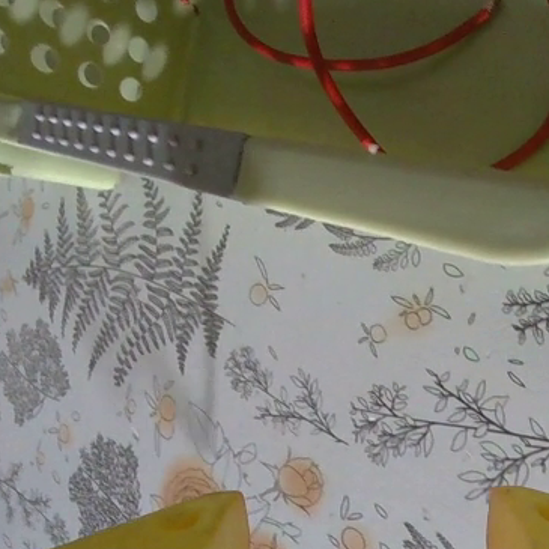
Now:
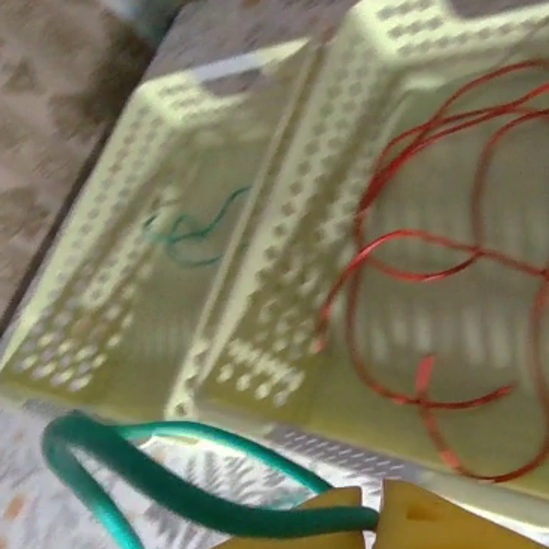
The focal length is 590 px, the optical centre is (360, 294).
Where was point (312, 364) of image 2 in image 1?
[181, 30]
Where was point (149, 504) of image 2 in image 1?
[24, 268]
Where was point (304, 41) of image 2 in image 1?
out of view
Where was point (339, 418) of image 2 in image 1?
[227, 113]
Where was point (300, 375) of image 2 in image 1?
[160, 49]
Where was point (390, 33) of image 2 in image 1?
out of view
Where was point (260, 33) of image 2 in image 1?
out of view
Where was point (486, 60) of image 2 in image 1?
out of view
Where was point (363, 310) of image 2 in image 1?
out of view
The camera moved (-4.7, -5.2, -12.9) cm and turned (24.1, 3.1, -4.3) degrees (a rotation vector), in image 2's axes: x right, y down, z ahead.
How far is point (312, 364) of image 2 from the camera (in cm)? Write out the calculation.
Same point in image 1: (181, 30)
Lens distortion: small
Corrected for the turn = (181, 30) rotated by (-24.1, -3.1, 4.3) degrees = (173, 279)
Shift in x = 173 − 312 = -139 px
Pixels from centre = 173 − 360 = -187 px
Depth = (focal length × move right − pixels from centre × move ahead) ÷ shift = (590 × (-4.7) − (-187) × (-12.9)) ÷ (-139) = (-2773 − 2412.3) ÷ (-139) = -5185.3 ÷ (-139) = 37.3 cm
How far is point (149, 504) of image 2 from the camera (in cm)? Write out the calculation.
Same point in image 1: (24, 268)
Lens distortion: small
Corrected for the turn = (24, 268) rotated by (-24.1, -3.1, 4.3) degrees = (-51, 500)
Shift in x = -51 − 149 = -200 px
Pixels from centre = -51 − 360 = -411 px
Depth = (focal length × move right − pixels from centre × move ahead) ÷ shift = (590 × (-4.7) − (-411) × (-12.9)) ÷ (-200) = (-2773 − 5301.9) ÷ (-200) = -8074.9 ÷ (-200) = 40.4 cm
